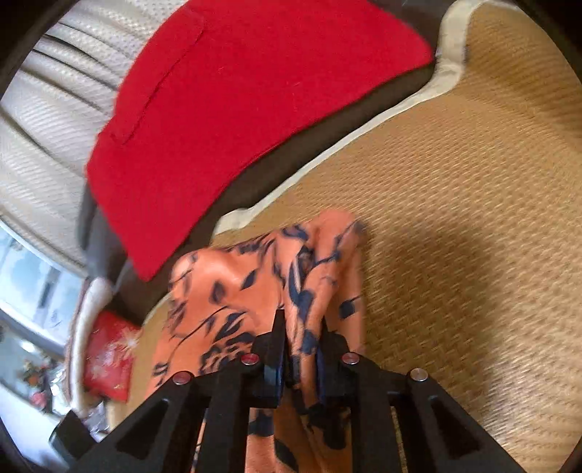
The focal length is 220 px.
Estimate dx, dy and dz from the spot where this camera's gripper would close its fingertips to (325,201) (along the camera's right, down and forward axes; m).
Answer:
(0.029, -0.084, 0.070)

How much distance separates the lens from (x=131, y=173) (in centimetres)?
35.6

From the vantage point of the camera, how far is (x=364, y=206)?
0.16m

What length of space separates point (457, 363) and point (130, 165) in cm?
56.3

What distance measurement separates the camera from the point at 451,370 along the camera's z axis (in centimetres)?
7.5

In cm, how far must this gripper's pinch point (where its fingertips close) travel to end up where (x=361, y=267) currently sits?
5.2

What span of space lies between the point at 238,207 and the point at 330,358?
0.31 m

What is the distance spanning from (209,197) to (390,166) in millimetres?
284

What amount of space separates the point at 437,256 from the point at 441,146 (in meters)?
0.10

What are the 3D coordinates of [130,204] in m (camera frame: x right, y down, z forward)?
(-0.370, -0.110, 0.390)

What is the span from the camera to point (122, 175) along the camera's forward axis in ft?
1.20

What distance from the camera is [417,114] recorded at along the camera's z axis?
0.16m

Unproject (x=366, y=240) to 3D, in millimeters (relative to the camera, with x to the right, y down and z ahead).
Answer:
(51, -9, 147)

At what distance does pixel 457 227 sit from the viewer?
0.341ft

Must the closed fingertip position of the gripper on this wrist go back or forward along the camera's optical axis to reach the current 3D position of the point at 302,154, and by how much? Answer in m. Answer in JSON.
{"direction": "forward", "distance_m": 0.156}

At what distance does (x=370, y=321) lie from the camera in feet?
0.39

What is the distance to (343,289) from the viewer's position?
0.405 feet

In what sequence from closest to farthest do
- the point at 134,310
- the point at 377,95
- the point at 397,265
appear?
1. the point at 397,265
2. the point at 377,95
3. the point at 134,310

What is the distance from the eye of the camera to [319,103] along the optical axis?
23.5 cm

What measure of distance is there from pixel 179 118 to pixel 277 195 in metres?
0.22

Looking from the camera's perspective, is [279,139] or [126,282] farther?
[126,282]

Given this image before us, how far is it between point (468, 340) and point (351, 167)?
0.18 m

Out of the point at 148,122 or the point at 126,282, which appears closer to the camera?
the point at 148,122

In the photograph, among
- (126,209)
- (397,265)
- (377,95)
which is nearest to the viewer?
(397,265)

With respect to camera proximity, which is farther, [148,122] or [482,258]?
[148,122]

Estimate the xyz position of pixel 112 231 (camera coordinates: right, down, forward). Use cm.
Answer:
(-49.3, -5.8, 44.7)

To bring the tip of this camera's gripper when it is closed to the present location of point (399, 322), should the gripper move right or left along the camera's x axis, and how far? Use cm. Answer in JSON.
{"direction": "right", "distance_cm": 5.7}
